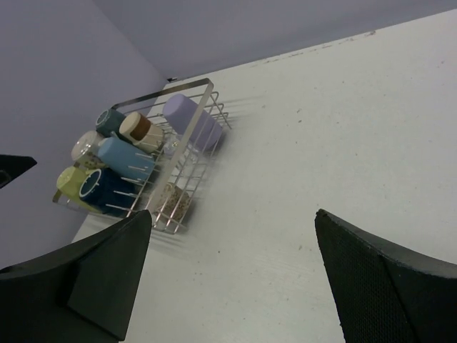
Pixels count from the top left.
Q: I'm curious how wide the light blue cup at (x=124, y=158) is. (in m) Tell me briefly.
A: Around 0.066 m across.
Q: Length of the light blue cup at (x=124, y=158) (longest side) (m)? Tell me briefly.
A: close to 0.125 m
